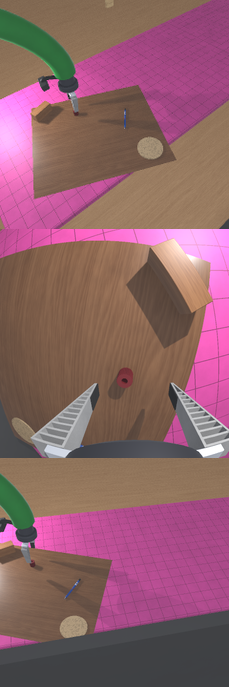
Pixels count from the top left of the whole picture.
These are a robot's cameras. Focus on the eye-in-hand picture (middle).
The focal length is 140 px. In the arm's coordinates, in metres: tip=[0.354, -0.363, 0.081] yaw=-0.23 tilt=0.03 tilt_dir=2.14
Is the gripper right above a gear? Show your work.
Gear: pixel (126, 375)
Going straight down, the gripper lands at: (134, 373)
Error right in the picture ≈ -0.009 m
Error up in the picture ≈ 0.008 m
Picture right, in the arm's axes = (cos(yaw), sin(yaw)) = (cos(-0.23), sin(-0.23)) = (0.974, -0.228)
Picture up, in the arm's axes = (-sin(yaw), cos(yaw)) = (0.228, 0.974)
Move = error right × picture right + error up × picture up = -0.009 × (0.974, -0.228) + 0.008 × (0.228, 0.974) = (-0.007, 0.010) m
Goal = tip + move = (0.354, -0.363) + (-0.007, 0.010) = (0.347, -0.353) m
Length of the move = √((-0.007)² + 0.010²) = 0.012 m
Lined up (within 0.02 m)? 0.012 < 0.02, so yes
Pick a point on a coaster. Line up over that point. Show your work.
Coaster: pixel (22, 429)
Going straight down, the gripper lands at: (134, 373)
Error right in the picture ≈ -0.294 m
Error up in the picture ≈ -0.179 m
Picture right, in the arm's axes = (cos(yaw), sin(yaw)) = (cos(-0.23), sin(-0.23)) = (0.974, -0.228)
Picture up, in the arm's axes = (-sin(yaw), cos(yaw)) = (0.228, 0.974)
Move = error right × picture right + error up × picture up = -0.294 × (0.974, -0.228) + (-0.179) × (0.228, 0.974) = (-0.327, -0.107) m
Goal = tip + move = (0.354, -0.363) + (-0.327, -0.107) = (0.027, -0.470) m
Length of the move = √((-0.327)² + (-0.107)²) = 0.344 m
Lined up before moving (within 0.02 m)? 0.344 ≥ 0.02, so no
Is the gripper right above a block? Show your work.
Block: pixel (178, 276)
Going straight down, the gripper lands at: (134, 373)
Error right in the picture ≈ 0.047 m
Error up in the picture ≈ 0.123 m
Picture right, in the arm's axes = (cos(yaw), sin(yaw)) = (cos(-0.23), sin(-0.23)) = (0.974, -0.228)
Picture up, in the arm's axes = (-sin(yaw), cos(yaw)) = (0.228, 0.974)
Move = error right × picture right + error up × picture up = 0.047 × (0.974, -0.228) + 0.123 × (0.228, 0.974) = (0.074, 0.109) m
Goal = tip + move = (0.354, -0.363) + (0.074, 0.109) = (0.428, -0.254) m
Length of the move = √(0.074² + 0.109²) = 0.132 m
Lined up (within 0.02 m)? 0.132 ≥ 0.02, so no
